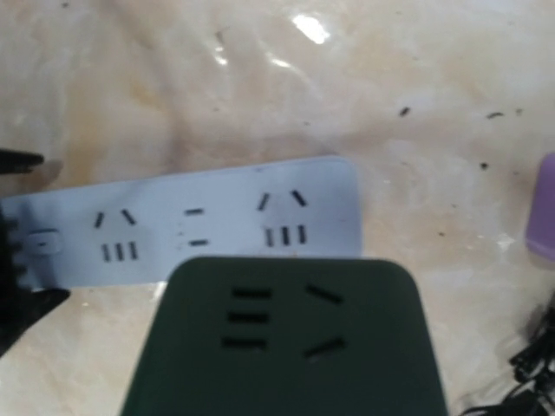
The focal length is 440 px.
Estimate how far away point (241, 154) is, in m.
0.20
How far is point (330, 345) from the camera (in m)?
0.07
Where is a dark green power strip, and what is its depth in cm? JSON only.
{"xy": [255, 337], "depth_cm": 7.5}
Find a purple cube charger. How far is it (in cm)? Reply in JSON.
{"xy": [540, 233], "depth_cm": 17.6}
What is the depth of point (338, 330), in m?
0.08
